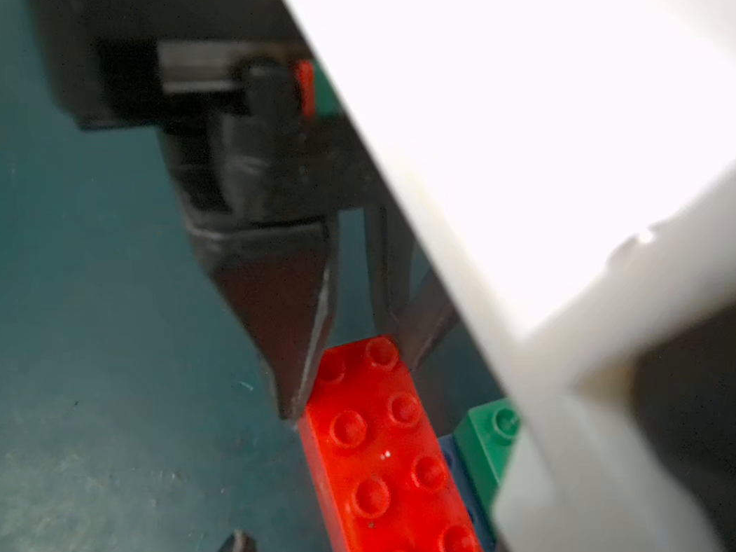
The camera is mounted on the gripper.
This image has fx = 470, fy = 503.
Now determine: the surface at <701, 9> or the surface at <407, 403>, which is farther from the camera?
the surface at <407, 403>

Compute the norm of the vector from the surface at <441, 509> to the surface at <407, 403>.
2.8 cm

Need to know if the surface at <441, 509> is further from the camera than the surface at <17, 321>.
no

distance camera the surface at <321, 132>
6.8 cm

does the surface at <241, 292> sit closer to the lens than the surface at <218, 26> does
no

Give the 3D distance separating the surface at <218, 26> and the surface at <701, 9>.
5.2 cm

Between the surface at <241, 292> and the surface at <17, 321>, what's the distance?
14.9 cm

